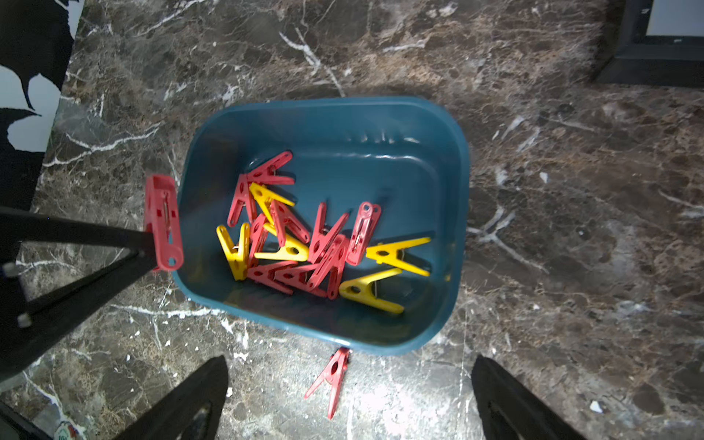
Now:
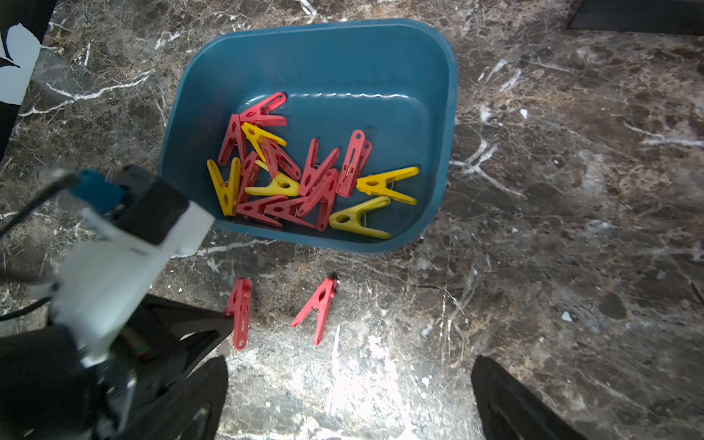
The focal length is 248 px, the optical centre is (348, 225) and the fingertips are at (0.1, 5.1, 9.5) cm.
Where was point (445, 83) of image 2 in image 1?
[456, 161]
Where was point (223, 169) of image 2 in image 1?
[233, 230]
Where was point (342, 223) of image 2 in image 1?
[353, 294]
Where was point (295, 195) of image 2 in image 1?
[305, 261]
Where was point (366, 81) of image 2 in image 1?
[374, 143]
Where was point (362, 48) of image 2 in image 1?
[367, 121]
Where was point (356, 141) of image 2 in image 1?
[364, 212]
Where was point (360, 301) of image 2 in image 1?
[373, 373]
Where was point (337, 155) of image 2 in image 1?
[345, 219]
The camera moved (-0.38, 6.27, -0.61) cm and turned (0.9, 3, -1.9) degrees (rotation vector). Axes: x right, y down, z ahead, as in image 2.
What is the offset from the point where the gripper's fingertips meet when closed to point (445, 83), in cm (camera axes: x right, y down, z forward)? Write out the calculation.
Same point in image 1: (456, 161)
Lens distortion: small
With the camera's turn undone = (456, 161) rotated by (-0.9, -3, 1.9) degrees = (442, 170)
Shift in y = 170 - 83 = 87 px
Pixels from centre = 170 - 225 = -55 px
Depth = (focal length × move down - pixels from centre × move ahead) / shift = (248 × 6.27 - (-55) × (-0.61)) / 87 = (1554.96 - 33.55) / 87 = 1521.41 / 87 = 17.5 cm
Right of the camera ≈ 6.9 cm
Down from the camera ≈ -9.4 cm
From the fingertips = (right, down, depth) - fingertips = (6.9, -9.4, 17.5) - (0.1, 5.1, 9.5) = (6.8, -14.5, 8.0) cm
Between the fingers? no
